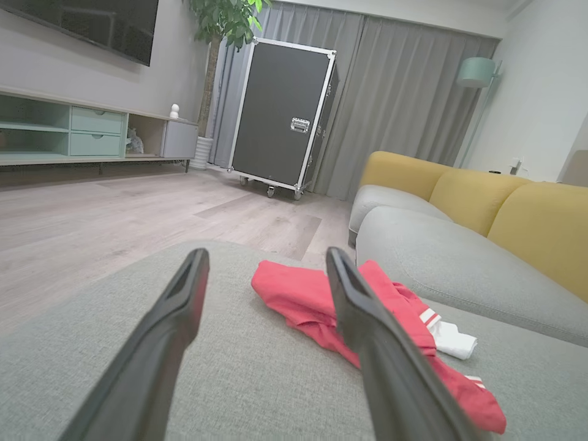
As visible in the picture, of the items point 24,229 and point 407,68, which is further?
point 407,68

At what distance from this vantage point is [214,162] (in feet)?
12.812

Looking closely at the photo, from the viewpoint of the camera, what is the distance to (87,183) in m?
1.811

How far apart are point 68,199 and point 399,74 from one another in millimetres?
3373

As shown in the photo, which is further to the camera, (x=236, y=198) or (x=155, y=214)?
(x=236, y=198)

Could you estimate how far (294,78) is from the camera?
2.530m

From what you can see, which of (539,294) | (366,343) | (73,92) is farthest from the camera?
(73,92)

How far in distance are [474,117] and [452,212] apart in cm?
173.8

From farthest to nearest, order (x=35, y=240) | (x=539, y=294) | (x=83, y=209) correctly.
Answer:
(x=83, y=209), (x=35, y=240), (x=539, y=294)

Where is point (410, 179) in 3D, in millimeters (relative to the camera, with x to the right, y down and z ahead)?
(1025, -363, 2771)

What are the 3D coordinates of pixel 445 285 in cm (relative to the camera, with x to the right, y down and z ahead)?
(33.7, 14.7, 69.3)

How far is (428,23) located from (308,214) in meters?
2.458

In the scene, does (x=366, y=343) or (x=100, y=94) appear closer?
(x=366, y=343)

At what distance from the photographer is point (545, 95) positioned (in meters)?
2.072

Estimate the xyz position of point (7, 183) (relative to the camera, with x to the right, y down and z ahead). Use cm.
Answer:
(-153.9, -20.5, 144.4)

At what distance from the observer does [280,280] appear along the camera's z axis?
1.107 ft

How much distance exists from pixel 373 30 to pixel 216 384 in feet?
12.976

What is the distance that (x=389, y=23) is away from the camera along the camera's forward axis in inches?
132.00

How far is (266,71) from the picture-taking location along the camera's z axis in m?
2.549

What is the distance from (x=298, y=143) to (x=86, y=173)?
1674mm

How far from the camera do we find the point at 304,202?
9.658ft

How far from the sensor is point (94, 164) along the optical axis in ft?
7.203

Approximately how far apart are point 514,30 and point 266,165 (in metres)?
2.613
